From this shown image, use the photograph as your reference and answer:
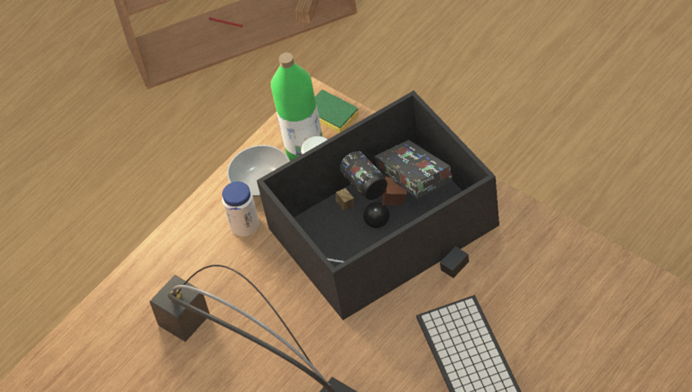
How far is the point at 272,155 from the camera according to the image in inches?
151.07

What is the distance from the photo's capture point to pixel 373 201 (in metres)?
3.753

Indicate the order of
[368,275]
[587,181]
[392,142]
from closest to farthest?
[368,275], [392,142], [587,181]

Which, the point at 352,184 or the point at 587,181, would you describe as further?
the point at 587,181

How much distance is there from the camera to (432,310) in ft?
11.632

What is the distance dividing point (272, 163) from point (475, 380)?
2.405 ft

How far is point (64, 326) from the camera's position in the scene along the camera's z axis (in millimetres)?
3647

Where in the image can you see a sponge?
(334, 111)

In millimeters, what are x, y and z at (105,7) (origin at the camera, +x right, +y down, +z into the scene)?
(-738, -577, 5290)

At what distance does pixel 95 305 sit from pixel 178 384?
0.938 ft

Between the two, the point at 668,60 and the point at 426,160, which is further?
the point at 668,60

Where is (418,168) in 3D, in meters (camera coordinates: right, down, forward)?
(0.152, -0.057, 3.622)

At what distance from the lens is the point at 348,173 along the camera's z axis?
366.0cm

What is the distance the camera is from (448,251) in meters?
3.630

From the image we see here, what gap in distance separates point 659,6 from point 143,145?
1.553 meters

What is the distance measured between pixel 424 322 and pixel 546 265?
0.954ft

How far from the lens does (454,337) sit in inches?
137.61

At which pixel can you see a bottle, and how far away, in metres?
[294,105], 3.677 metres

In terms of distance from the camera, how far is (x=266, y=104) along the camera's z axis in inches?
195.70
